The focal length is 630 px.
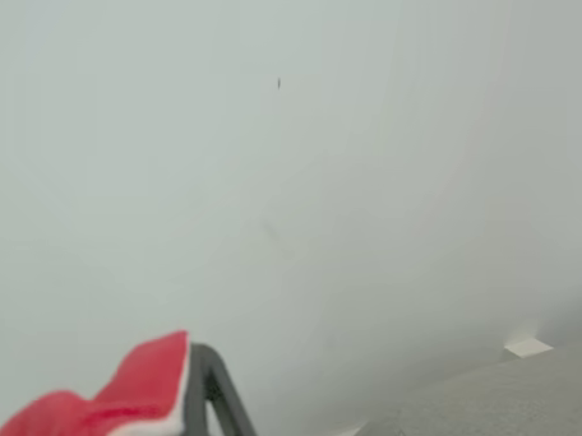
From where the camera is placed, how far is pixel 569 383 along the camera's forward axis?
68.1 cm

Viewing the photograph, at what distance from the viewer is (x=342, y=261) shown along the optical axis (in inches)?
32.77

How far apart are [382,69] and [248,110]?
0.176m

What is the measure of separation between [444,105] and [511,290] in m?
0.396

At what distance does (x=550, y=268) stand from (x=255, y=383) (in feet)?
1.900

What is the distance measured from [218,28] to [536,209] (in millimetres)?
632

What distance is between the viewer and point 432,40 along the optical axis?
789mm

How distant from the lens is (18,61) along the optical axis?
51.4 cm

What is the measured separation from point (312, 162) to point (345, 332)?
26.8cm

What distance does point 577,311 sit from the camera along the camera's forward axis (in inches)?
49.52

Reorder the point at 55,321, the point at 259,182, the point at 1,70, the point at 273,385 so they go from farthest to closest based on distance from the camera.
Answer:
the point at 273,385 → the point at 259,182 → the point at 55,321 → the point at 1,70

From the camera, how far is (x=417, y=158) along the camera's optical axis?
0.843m

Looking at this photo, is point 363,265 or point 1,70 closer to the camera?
point 1,70

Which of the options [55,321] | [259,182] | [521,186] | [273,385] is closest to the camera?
[55,321]

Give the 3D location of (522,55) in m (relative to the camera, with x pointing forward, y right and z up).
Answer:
(0.890, 0.282, 0.199)

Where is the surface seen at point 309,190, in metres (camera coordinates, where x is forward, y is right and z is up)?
(0.757, 0.019, 0.031)

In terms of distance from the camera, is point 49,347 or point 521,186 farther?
point 521,186

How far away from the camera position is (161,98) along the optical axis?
0.605 metres

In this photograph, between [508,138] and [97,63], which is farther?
[508,138]

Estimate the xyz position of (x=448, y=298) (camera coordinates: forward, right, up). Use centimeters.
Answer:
(100.2, 23.4, -12.5)

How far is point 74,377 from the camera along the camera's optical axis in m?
0.645

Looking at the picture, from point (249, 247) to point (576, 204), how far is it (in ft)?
2.037

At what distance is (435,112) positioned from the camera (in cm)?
83.4
